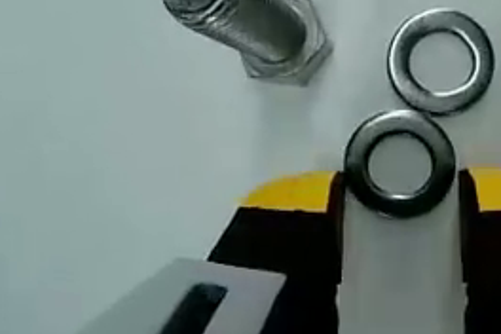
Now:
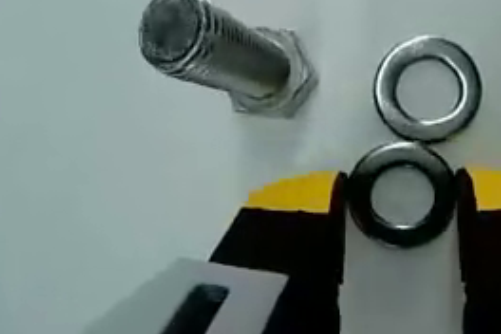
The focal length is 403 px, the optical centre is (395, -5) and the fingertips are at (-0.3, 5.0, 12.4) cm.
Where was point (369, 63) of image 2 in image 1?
[382, 35]
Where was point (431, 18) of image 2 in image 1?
out of view
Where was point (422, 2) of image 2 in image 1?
out of view
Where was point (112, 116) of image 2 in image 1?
[122, 82]
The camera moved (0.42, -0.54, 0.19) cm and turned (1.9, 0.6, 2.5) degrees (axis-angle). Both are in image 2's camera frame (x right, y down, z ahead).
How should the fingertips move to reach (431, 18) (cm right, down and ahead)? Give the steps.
Same point in image 1: out of view, so can't triangulate
Estimated depth ~ 14.2 cm
Right of the camera = (x - centre x) * depth / focal length = (431 - 395) * 14.2 / 403 = 1.3 cm
Down from the camera = (y - centre y) * depth / focal length = (18 - (-5)) * 14.2 / 403 = 0.8 cm
Offset = (right, down, depth) - fingertips = (1.3, 0.8, 14.2) - (-0.3, 5.0, 12.4) = (1.6, -4.2, 1.8) cm
Between the fingers? no
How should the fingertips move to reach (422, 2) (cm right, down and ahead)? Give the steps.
Same point in image 1: out of view, so can't triangulate
Estimated depth ~ 14.4 cm
Right of the camera = (x - centre x) * depth / focal length = (422 - 395) * 14.4 / 403 = 1.0 cm
Down from the camera = (y - centre y) * depth / focal length = (2 - (-5)) * 14.4 / 403 = 0.3 cm
Offset = (right, down, depth) - fingertips = (1.0, 0.3, 14.4) - (-0.3, 5.0, 12.4) = (1.3, -4.7, 2.0) cm
Between the fingers? no
